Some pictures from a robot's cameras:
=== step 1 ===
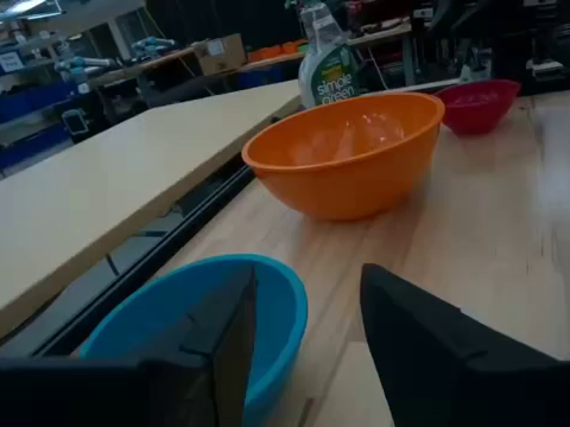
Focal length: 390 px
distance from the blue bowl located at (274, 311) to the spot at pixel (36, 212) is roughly 56cm
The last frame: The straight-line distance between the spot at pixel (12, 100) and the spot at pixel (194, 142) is 414cm.
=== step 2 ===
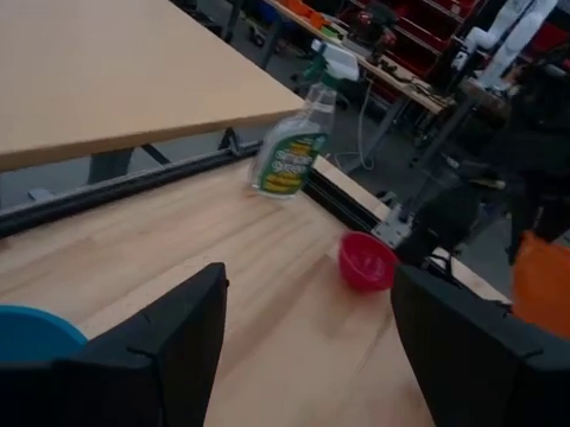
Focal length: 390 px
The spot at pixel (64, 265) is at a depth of 42cm.
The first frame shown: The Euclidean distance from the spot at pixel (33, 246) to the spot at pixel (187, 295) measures 34cm.
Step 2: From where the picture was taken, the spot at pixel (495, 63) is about 248cm away.
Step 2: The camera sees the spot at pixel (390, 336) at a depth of 57cm.
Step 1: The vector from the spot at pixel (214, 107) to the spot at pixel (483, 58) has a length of 67cm.
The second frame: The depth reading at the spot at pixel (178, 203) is 58cm.
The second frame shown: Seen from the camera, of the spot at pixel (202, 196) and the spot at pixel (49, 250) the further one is the spot at pixel (202, 196).
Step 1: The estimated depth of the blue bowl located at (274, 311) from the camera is 27cm.
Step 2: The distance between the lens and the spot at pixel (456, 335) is 8cm.
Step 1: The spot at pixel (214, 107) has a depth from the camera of 106cm.
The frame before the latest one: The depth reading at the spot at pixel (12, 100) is 384cm.
